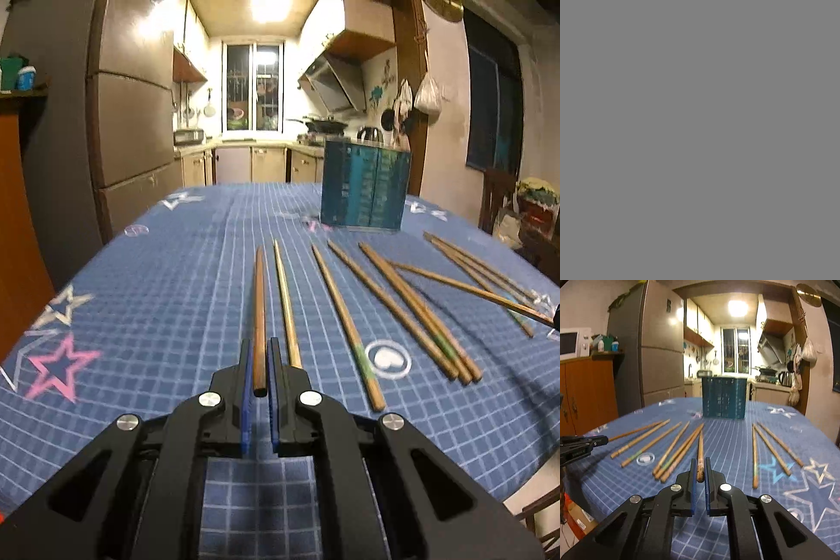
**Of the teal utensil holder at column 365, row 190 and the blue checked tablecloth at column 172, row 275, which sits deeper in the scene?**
The teal utensil holder is the more distant one.

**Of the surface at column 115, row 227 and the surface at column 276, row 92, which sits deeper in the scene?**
The surface at column 276, row 92 is the more distant one.

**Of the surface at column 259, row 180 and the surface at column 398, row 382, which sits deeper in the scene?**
The surface at column 259, row 180 is the more distant one.

